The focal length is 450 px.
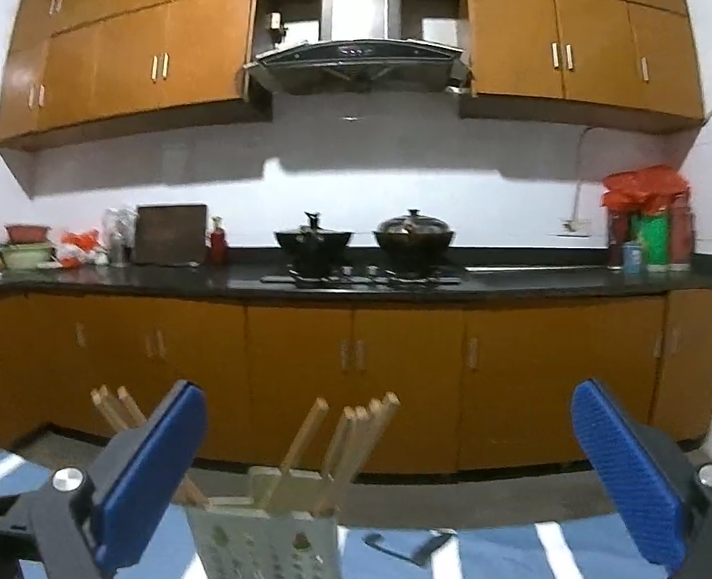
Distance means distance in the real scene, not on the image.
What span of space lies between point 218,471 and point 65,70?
2.059 m

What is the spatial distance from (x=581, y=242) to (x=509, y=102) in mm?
780

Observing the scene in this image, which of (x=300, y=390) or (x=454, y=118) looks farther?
(x=454, y=118)

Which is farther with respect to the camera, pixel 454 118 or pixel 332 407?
pixel 454 118

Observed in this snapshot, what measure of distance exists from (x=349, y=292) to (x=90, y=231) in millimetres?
1677

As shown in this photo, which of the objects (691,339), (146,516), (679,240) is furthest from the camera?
(679,240)

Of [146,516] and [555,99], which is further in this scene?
[555,99]

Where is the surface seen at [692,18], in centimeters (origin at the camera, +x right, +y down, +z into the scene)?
(158.5, -127.4, 136.2)

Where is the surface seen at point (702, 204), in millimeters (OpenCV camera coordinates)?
(1592, -368, 1570)

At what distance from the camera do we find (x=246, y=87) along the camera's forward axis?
1.658 metres

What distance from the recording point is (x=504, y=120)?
1.915 meters

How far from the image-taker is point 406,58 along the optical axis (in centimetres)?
151.4

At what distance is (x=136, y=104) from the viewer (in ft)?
5.580

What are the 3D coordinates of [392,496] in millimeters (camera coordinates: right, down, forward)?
(125, 780, 1545)

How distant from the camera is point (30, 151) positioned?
2.140 m

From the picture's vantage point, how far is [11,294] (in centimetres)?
157.0

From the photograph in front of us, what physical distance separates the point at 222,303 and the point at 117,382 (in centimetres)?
64.1

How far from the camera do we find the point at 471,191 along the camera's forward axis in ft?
6.490

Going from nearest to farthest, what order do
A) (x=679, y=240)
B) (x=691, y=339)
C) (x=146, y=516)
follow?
(x=146, y=516) → (x=691, y=339) → (x=679, y=240)

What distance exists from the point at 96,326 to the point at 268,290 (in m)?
0.808

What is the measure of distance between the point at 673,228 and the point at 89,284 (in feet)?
8.438

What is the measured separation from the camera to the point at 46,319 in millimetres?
1669

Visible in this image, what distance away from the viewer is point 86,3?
1651mm
